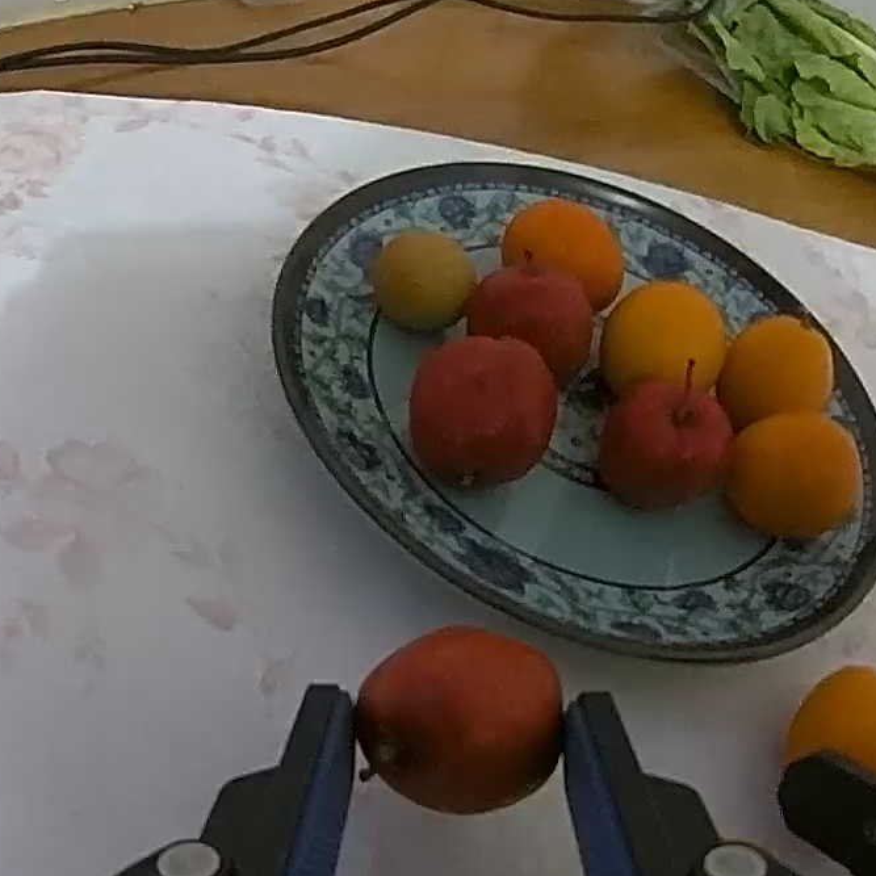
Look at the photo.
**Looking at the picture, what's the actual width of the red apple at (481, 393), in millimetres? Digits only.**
30

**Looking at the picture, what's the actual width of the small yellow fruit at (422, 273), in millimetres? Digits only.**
25

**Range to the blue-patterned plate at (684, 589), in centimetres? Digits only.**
17.9

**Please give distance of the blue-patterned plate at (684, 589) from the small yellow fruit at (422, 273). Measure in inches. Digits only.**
3.8

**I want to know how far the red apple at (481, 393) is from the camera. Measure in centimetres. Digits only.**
16.4

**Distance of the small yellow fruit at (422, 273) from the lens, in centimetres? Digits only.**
19.2

